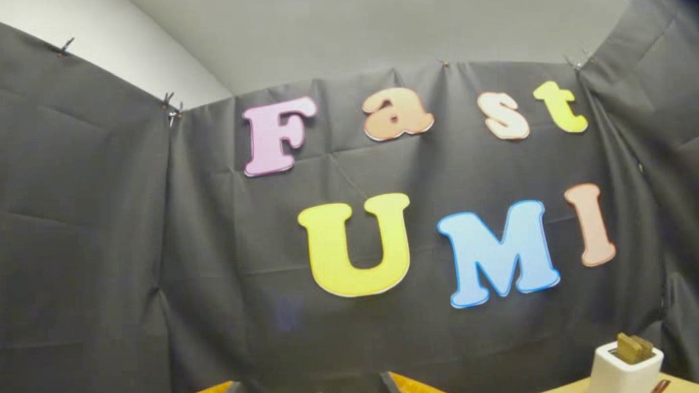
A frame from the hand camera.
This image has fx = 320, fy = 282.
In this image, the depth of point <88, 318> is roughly 61.2cm.
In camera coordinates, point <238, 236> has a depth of 101.4cm.
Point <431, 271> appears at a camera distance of 89.1cm.
